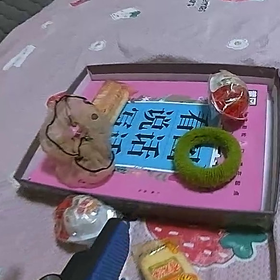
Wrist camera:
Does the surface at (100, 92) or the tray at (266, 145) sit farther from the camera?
the surface at (100, 92)
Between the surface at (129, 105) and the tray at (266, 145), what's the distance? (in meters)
0.204 m
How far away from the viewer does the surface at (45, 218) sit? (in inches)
13.1 in
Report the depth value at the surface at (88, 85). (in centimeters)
48.7 cm
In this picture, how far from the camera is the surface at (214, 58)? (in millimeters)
451 mm
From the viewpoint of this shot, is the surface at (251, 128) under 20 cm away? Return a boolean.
false
